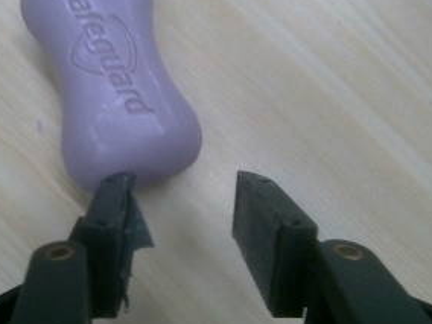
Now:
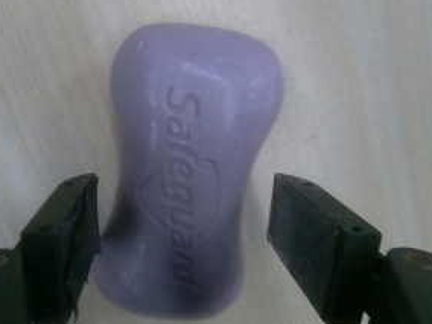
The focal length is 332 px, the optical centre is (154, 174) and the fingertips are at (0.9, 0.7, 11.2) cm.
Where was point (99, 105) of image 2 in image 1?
[29, 64]
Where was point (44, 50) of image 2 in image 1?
out of view
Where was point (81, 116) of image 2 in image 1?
[17, 77]
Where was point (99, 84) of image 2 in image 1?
[20, 48]
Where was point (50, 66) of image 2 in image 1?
out of view
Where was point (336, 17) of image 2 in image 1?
out of view
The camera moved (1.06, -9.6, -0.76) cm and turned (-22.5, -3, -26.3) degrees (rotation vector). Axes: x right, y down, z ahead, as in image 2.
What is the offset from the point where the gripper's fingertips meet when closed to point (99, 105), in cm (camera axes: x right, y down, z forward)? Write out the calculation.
Match in image 1: (29, 64)
Lens distortion: small
Without the rotation = (29, 64) rotated by (22.5, 3, 26.3) degrees = (128, -163)
Shift in y = -163 - 105 = -268 px
Pixels from centre = -163 - 174 = -337 px
Depth = (focal length * move down - pixels from centre * move ahead) / shift = (332 * (-9.6) - (-337) * (-0.76)) / (-268) = (-3187.2 - 256.12) / (-268) = -3443.32 / (-268) = 12.8 cm
Right of the camera = (x - centre x) * depth / focal length = (99 - 154) * 12.8 / 332 = -2.1 cm
Down from the camera = (y - centre y) * depth / focal length = (105 - 174) * 12.8 / 332 = -2.7 cm
From the fingertips = (right, down, depth) - fingertips = (-2.1, -2.7, 12.8) - (0.9, 0.7, 11.2) = (-3.0, -3.4, 1.6) cm
Is that point where the fingertips would close? no
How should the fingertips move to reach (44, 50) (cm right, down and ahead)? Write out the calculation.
Match in image 1: out of view, so can't triangulate
Depth by eye: about 12.1 cm
Right of the camera = (x - centre x) * depth / focal length = (44 - 154) * 12.1 / 332 = -4.0 cm
Down from the camera = (y - centre y) * depth / focal length = (50 - 174) * 12.1 / 332 = -4.5 cm
From the fingertips = (right, down, depth) - fingertips = (-4.0, -4.5, 12.1) - (0.9, 0.7, 11.2) = (-4.9, -5.2, 0.9) cm
Is that point where the fingertips would close? no
